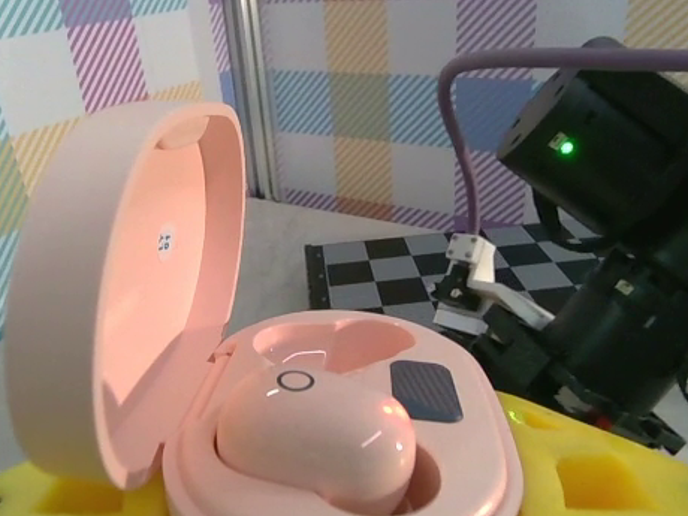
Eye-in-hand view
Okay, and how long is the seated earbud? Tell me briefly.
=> About 0.8 inches, I think.
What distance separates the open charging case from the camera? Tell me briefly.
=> Estimated at 2.9 inches.
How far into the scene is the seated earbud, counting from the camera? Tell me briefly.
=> The seated earbud sits about 2.3 inches away.
